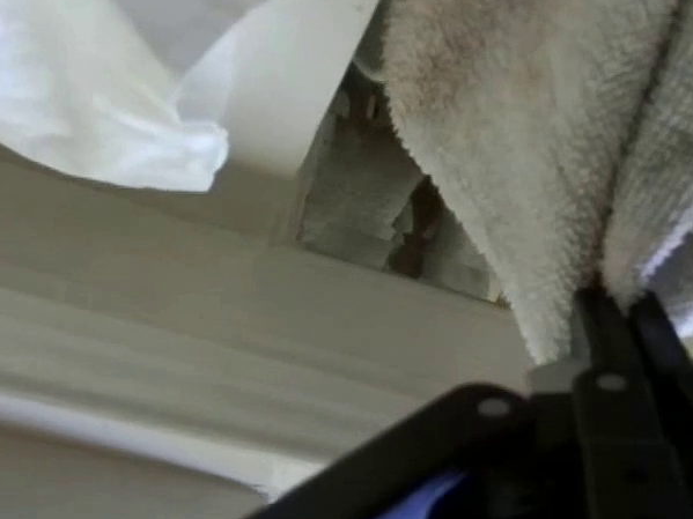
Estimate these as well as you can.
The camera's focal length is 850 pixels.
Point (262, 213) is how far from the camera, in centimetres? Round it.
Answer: 25 centimetres
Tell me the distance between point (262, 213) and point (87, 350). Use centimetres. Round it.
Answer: 6 centimetres
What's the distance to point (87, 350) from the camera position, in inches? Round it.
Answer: 8 inches
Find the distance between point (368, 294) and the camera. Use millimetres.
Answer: 274 millimetres
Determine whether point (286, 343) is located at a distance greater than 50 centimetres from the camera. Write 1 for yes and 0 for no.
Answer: 0
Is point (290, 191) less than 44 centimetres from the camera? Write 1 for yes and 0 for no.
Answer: 1
